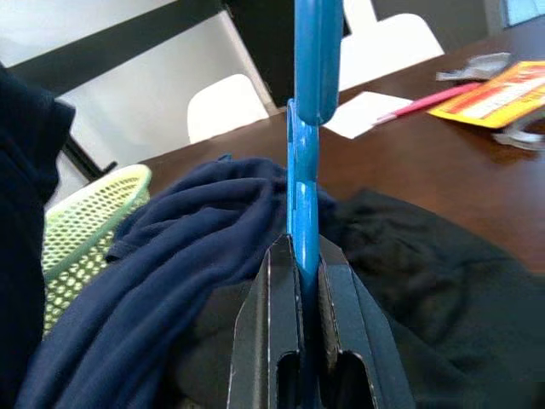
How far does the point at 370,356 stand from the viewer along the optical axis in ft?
0.20

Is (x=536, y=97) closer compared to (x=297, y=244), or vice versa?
(x=297, y=244)

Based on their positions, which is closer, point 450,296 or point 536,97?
point 450,296

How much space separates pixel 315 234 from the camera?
3.44 inches

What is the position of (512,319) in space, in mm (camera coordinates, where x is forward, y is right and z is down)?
(185, 130, 66)

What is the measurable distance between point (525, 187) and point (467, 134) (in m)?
0.12

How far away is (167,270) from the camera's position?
0.21 metres

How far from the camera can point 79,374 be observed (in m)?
0.16

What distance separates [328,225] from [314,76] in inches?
9.54

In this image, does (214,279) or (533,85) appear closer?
(214,279)

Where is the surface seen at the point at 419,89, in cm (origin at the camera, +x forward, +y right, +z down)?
(51.0, 22.0, -16.1)

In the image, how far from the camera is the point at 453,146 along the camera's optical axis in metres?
0.35

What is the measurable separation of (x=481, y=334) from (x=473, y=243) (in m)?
0.07

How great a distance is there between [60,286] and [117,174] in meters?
0.26

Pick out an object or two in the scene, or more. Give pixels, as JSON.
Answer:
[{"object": "blue hanger", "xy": [304, 137]}]

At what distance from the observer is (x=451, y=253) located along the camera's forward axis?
0.24 meters

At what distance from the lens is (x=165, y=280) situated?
0.670ft

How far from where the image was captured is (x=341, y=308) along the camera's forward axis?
7.2 centimetres
